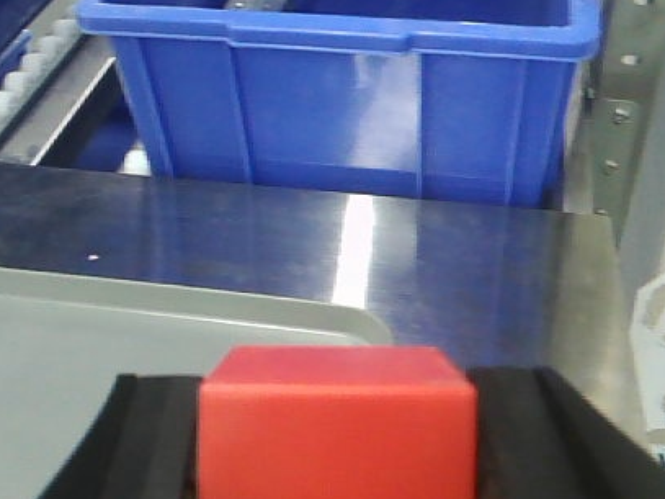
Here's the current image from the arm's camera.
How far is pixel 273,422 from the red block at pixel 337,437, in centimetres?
0.8 centimetres
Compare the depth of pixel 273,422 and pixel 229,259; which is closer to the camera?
Pixel 273,422
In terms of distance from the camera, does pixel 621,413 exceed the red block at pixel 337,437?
Yes
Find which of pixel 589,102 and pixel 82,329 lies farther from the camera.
Pixel 589,102
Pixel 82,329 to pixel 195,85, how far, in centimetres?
19.5 centimetres
